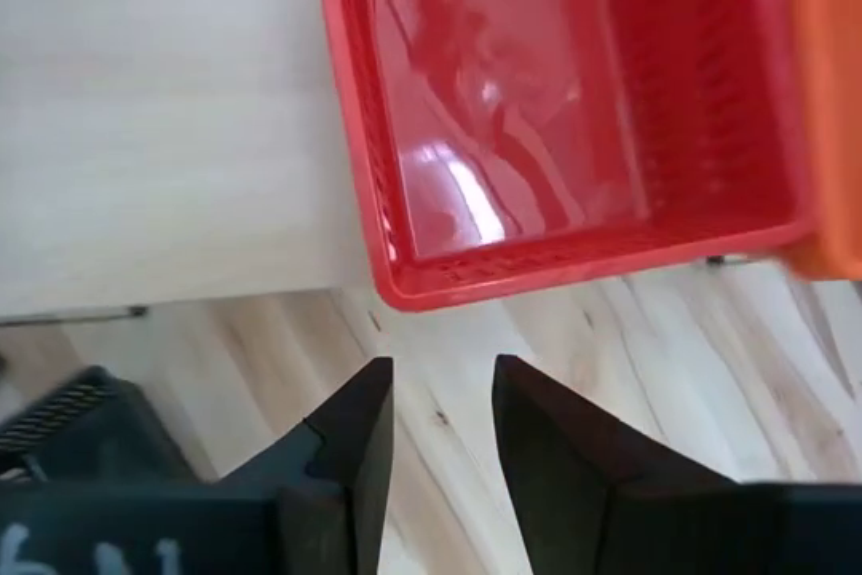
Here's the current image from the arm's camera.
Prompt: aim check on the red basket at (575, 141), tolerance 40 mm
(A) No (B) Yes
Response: A

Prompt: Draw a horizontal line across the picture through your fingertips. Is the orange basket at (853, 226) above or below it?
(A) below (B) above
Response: B

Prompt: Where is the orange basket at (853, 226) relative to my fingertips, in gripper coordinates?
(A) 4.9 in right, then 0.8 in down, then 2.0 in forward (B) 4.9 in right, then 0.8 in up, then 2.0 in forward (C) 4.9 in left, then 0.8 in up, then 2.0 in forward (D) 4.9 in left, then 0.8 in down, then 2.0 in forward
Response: B

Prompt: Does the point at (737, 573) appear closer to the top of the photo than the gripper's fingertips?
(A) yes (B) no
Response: B

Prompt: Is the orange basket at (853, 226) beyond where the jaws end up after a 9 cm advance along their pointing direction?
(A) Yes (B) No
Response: B

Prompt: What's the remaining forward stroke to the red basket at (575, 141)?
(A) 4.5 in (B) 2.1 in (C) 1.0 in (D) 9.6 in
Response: A

